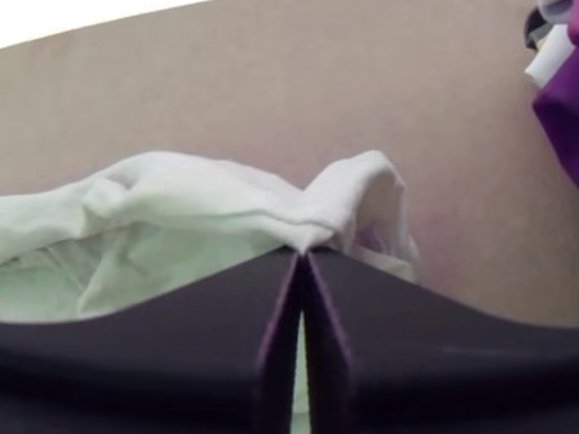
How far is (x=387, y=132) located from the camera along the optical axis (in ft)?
0.745

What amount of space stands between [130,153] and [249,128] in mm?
68

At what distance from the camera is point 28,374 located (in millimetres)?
44

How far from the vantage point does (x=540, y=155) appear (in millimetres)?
206

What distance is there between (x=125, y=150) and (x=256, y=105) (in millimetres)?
76

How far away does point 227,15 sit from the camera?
26.9 cm

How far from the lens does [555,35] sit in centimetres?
14.8

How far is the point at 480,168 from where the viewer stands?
0.212 meters

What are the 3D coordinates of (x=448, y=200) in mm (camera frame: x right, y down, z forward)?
(70, -6, 211)

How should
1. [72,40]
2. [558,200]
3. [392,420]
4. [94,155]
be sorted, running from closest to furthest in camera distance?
[392,420]
[558,200]
[94,155]
[72,40]

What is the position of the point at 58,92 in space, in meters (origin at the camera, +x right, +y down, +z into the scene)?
(-0.148, -0.074, 0.282)

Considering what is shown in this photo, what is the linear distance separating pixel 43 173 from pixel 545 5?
0.267m

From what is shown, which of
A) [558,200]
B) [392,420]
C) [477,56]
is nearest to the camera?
[392,420]

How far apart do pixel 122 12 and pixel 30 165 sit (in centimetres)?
11.7

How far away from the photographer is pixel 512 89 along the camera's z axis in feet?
0.714

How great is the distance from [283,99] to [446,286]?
12.1 centimetres

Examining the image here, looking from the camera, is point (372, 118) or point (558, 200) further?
point (372, 118)

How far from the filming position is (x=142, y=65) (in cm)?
27.2

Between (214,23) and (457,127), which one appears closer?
(457,127)

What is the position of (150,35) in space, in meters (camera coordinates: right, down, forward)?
(-0.086, -0.108, 0.278)

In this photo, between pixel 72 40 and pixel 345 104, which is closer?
pixel 345 104

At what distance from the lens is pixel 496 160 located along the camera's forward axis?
8.31 inches

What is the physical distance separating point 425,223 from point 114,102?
0.185 meters
